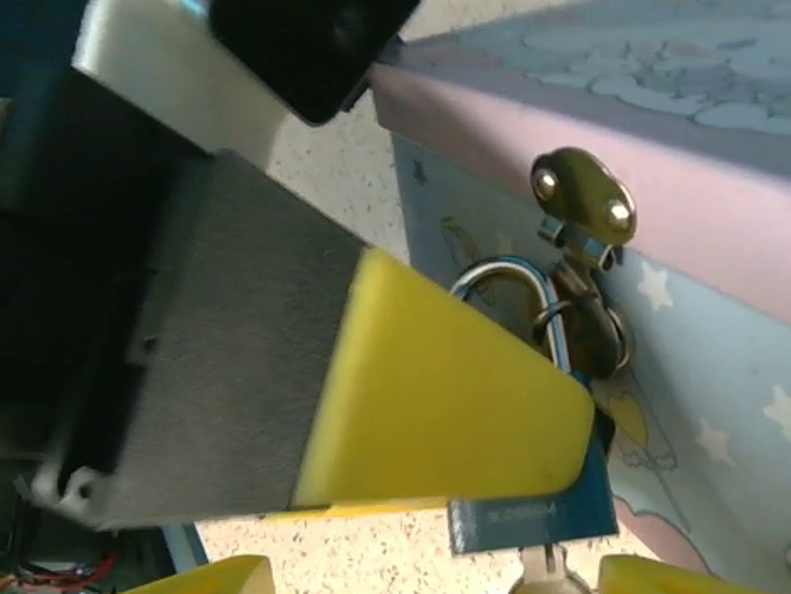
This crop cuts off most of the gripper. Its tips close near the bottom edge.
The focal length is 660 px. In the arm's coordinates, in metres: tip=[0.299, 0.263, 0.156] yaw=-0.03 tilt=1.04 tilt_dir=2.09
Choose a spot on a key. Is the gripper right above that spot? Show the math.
Key: at (549, 593)
Spot straight below the gripper: (495, 588)
Offset right in the image ≈ 0.009 m
Offset up in the image ≈ -0.001 m
Image right, in the arm's axes = (cos(yaw), sin(yaw)) = (cos(-0.03), sin(-0.03)) = (1.000, -0.030)
Image up, in the arm's axes = (-sin(yaw), cos(yaw)) = (0.030, 1.000)
Move = offset right × image right + offset up × image up = 0.009 × (1.000, -0.030) + (-0.001) × (0.030, 1.000) = (0.009, -0.001) m
New position = tip + move = (0.299, 0.263) + (0.009, -0.001) = (0.308, 0.262) m
Distance to move = √(0.009² + (-0.001)²) = 0.009 m
Lined up (within 0.02 m)? 0.009 < 0.02, so yes
